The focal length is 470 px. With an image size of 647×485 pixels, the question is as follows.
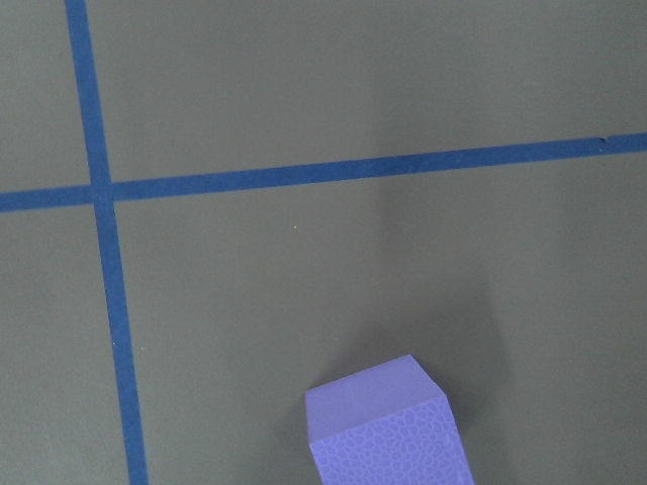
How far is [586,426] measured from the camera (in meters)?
0.268

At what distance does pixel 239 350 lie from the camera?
0.252 meters

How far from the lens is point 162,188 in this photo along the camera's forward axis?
0.796ft

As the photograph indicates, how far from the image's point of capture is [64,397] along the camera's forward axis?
24.8 cm

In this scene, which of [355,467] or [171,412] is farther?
[171,412]

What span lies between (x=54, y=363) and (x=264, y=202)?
13.9 centimetres

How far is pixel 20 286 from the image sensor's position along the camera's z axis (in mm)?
242

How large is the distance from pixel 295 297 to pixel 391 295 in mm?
52

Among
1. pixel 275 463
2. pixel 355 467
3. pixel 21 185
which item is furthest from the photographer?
pixel 275 463

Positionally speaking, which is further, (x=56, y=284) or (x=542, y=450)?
(x=542, y=450)

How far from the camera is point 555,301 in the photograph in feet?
0.855

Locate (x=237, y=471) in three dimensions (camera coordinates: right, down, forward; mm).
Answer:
(-47, 125, 257)

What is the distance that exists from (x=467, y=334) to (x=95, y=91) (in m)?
0.234

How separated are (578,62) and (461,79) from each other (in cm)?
6.5

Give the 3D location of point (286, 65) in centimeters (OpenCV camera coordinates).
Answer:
(-1.9, -9.3, 24.2)

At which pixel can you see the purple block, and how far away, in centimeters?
(389,430), 19.7 centimeters

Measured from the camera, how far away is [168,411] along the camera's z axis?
0.252 metres

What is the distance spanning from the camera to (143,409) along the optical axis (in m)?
0.251
